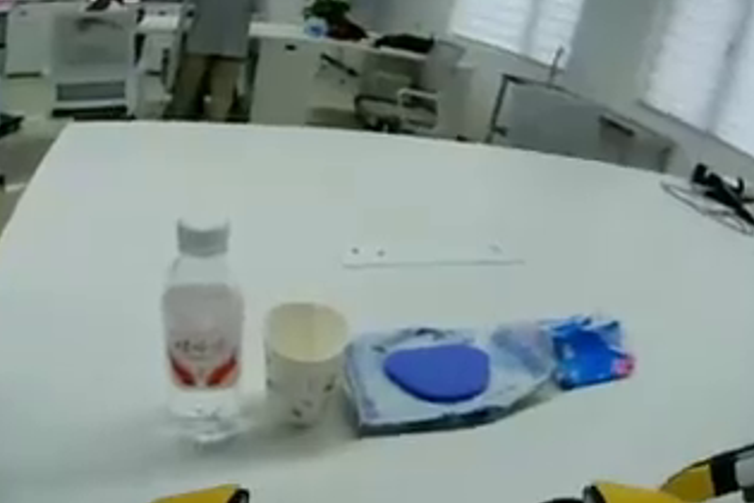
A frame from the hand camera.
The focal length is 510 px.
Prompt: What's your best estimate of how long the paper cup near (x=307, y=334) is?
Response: 0.098 m.

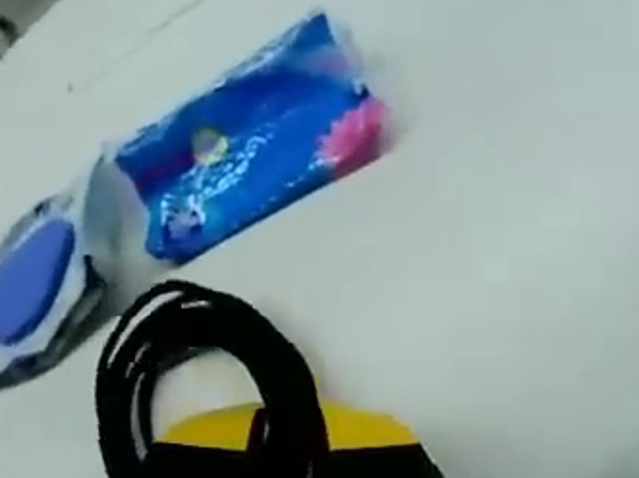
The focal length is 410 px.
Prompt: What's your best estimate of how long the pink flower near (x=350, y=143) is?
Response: 0.034 m.

